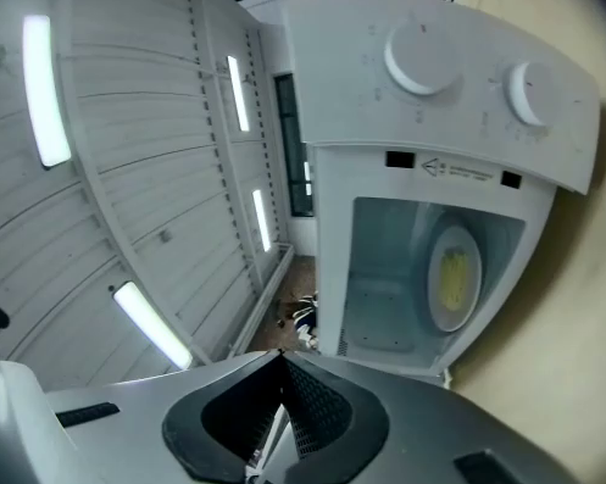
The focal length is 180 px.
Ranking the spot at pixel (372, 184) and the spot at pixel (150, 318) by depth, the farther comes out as the spot at pixel (150, 318).
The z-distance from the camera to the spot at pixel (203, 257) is 2.38 m.
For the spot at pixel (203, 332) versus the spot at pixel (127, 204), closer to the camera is the spot at pixel (127, 204).
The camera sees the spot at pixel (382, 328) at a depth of 0.35 m.
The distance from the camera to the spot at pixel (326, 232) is 0.18 m.
